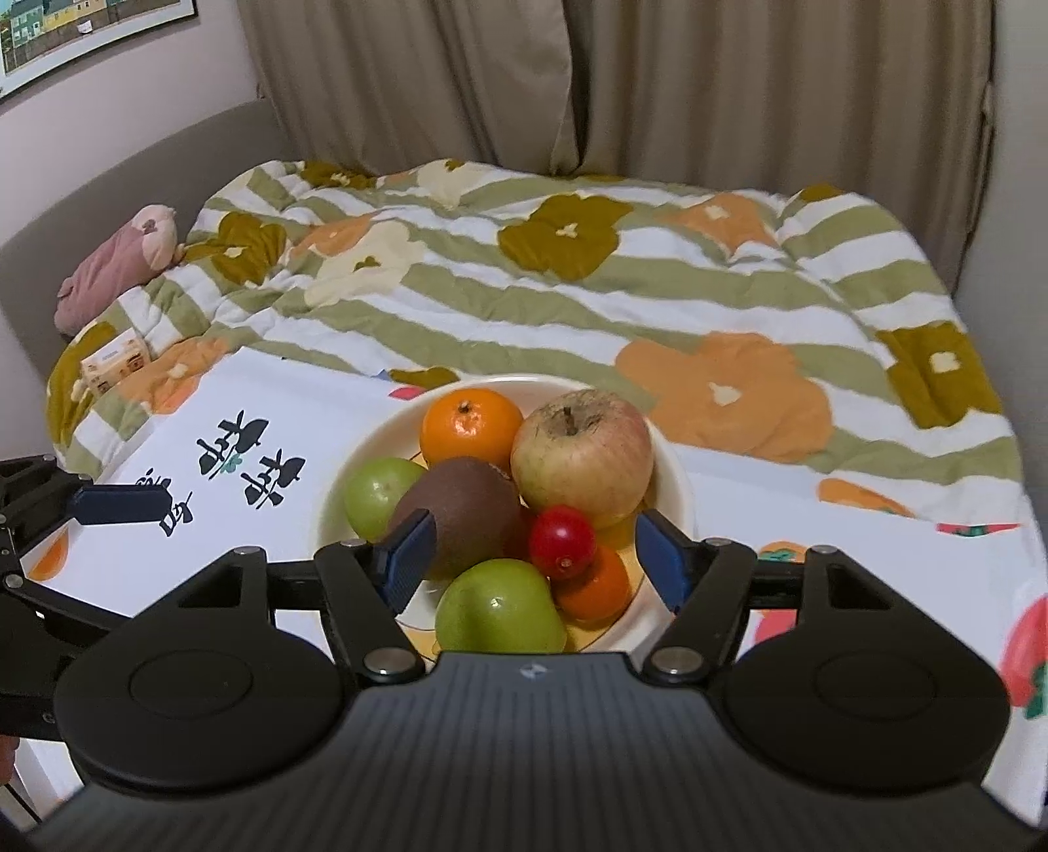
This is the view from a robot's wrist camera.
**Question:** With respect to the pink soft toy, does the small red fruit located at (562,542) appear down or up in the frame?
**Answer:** Down.

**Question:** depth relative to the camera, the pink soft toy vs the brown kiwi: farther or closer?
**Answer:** Farther.

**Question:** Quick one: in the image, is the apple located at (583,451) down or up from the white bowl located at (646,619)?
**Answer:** Up.

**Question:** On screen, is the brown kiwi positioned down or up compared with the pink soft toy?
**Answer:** Down.

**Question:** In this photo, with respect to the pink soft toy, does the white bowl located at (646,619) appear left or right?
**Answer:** Right.

